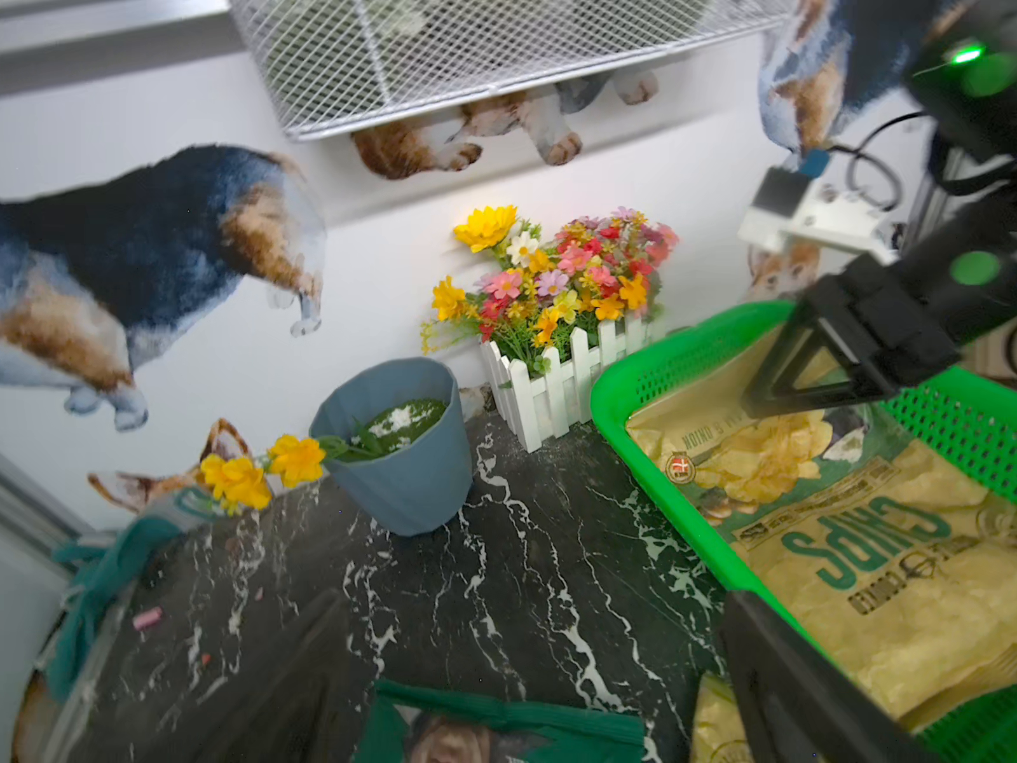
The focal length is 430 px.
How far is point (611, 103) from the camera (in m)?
0.451
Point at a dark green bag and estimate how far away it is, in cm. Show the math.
Pixel: (423, 724)
Endpoints: (367, 721), (641, 721)
Apparent size = 641 - 367 = 274 px
True size ≈ 19.2 cm
Depth = focal length × true size / apparent size = 430 × 19.2 / 274 = 30.1 cm
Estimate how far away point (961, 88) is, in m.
0.199
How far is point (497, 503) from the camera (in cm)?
44.5
